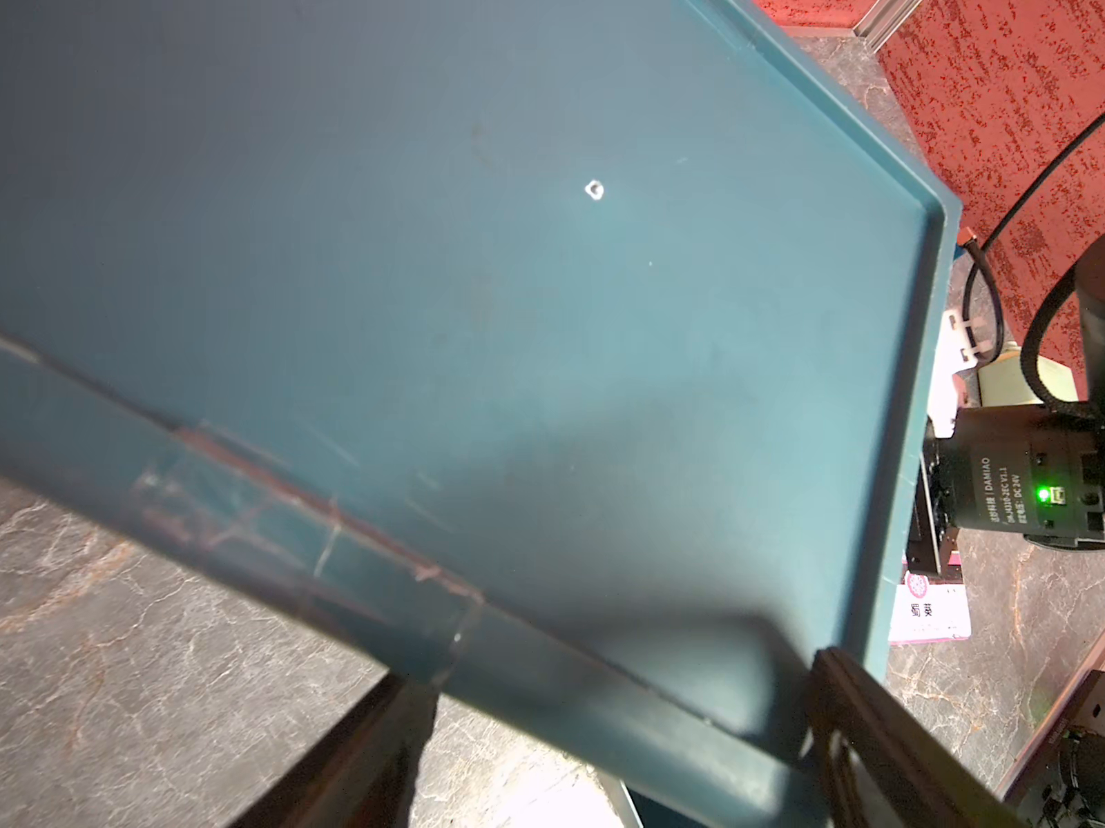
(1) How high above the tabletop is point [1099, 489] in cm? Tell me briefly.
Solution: Its height is 19.4 centimeters.
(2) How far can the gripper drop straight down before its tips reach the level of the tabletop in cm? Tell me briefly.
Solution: The drop is 20.2 centimeters.
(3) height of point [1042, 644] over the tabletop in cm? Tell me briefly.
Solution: It's 0.0 centimeters up.
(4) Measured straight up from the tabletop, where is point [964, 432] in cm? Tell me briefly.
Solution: It's 16.0 centimeters up.
